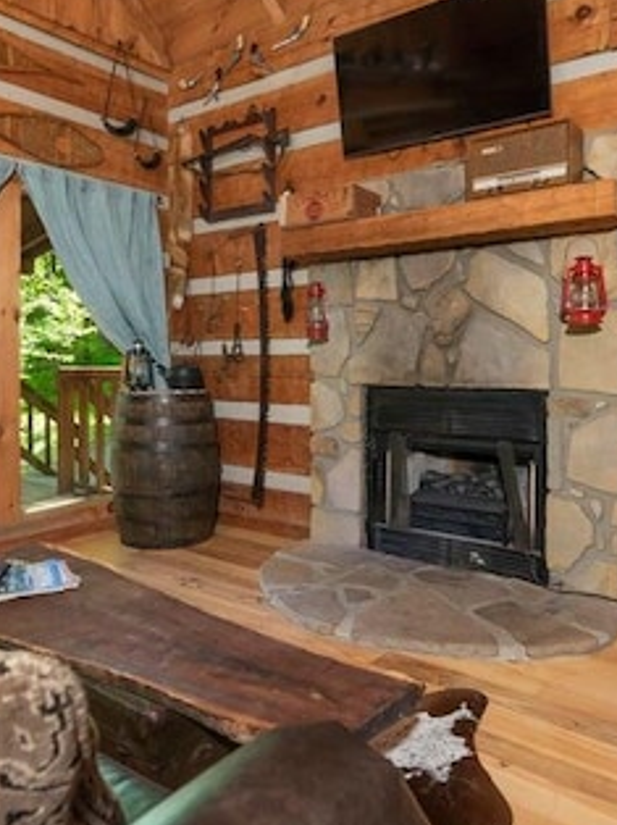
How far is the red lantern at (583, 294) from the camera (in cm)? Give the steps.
Endpoints: (585, 254), (583, 333)
Real span: about 31.1 cm
Span in pixels = sqrt((585 - 583)^2 + (333 - 254)^2) = 79 px
Focal length: about 660 px
Depth = focal length * real span / span in pixels = 660 * 31.1 / 79 = 259.8 cm
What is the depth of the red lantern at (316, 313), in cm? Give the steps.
Endpoints: (317, 280), (316, 346)
Real span: about 33.4 cm
Span in pixels = sqrt((317 - 316)^2 + (346 - 280)^2) = 66 px
Depth = focal length * real span / span in pixels = 660 * 33.4 / 66 = 334.0 cm
